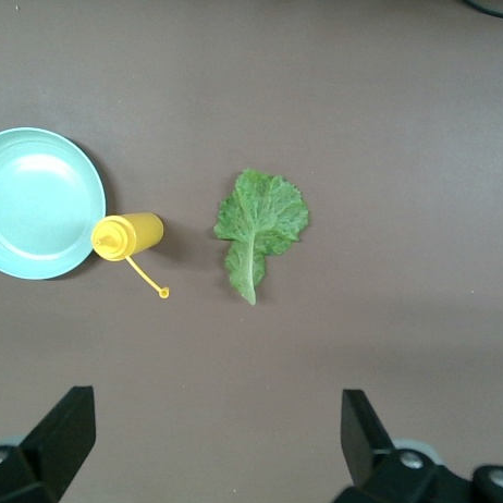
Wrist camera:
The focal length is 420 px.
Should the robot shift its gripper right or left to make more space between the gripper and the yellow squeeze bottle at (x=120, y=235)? Right.
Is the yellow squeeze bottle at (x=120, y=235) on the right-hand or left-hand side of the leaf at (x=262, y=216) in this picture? Left.
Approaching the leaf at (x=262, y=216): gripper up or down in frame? Up.
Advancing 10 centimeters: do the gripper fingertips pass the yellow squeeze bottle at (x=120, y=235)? No.
